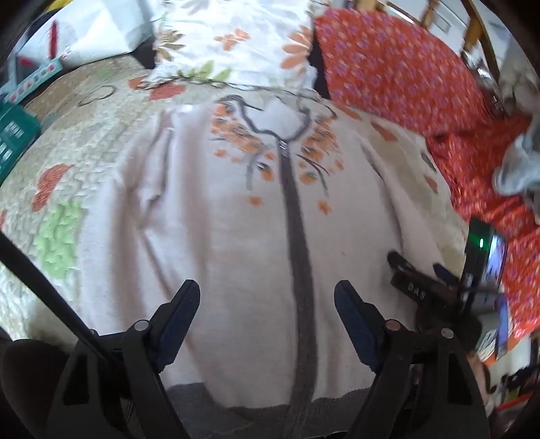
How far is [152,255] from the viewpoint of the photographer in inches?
6.71

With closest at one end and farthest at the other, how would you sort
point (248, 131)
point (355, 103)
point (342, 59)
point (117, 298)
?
1. point (117, 298)
2. point (248, 131)
3. point (342, 59)
4. point (355, 103)

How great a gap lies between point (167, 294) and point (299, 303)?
0.380ft

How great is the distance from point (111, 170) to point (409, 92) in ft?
2.58

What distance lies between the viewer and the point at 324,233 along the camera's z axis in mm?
225

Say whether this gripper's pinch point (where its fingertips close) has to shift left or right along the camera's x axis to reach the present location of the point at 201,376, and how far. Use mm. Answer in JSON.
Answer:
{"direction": "left", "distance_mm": 52}

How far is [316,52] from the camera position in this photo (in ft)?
1.34

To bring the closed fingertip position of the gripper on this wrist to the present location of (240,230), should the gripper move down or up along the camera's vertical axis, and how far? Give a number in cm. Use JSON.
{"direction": "up", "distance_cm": 3.1}

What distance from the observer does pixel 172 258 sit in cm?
17.5

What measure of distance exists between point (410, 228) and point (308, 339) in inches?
8.27

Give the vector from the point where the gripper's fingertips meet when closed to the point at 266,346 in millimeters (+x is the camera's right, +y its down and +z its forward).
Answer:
(-1, 65, 22)

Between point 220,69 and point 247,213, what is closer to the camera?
point 247,213

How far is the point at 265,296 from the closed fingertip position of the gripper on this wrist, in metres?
0.05

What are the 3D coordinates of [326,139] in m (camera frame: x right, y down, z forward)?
(0.106, -0.154, 0.334)

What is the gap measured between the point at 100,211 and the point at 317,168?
288 millimetres

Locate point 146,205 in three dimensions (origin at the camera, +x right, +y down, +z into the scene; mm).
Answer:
(-132, -24, 199)

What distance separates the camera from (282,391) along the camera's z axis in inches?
5.30

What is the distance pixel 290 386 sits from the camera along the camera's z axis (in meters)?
0.14

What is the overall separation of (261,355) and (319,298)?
0.245 feet

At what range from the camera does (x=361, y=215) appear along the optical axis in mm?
252

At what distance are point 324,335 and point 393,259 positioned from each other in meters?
0.13

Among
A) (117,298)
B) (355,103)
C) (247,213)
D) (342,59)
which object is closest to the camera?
(117,298)

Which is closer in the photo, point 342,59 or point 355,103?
point 342,59

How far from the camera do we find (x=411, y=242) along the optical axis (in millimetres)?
234

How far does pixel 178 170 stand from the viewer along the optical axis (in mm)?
241

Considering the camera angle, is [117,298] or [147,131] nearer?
[117,298]

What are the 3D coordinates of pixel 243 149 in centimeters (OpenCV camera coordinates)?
(-3.4, -11.2, 28.6)
